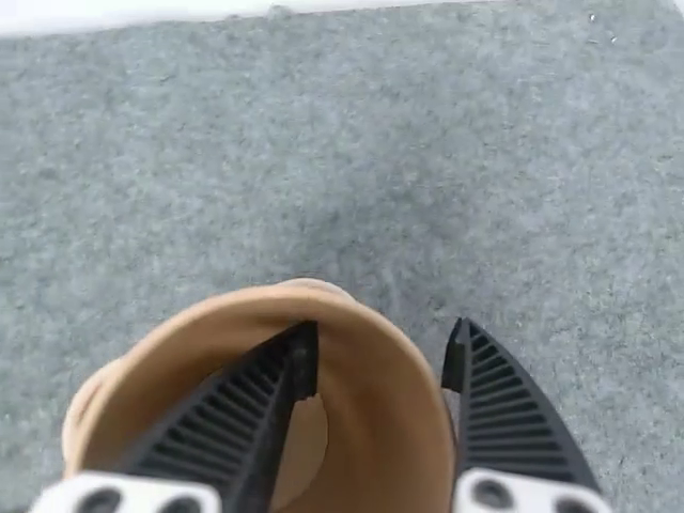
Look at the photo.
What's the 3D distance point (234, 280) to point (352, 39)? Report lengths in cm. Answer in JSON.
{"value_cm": 16.2}
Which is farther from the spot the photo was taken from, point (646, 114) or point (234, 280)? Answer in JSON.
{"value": "point (646, 114)"}
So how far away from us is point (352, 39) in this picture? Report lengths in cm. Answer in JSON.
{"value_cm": 29.4}
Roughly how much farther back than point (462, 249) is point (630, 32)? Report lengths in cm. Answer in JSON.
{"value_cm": 4.3}
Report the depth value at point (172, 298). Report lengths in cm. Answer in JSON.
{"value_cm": 25.2}
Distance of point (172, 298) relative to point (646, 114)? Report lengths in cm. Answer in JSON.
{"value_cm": 30.9}
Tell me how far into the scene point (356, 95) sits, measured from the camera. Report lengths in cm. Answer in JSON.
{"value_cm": 28.7}
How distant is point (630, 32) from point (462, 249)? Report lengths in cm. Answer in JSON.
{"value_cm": 19.4}
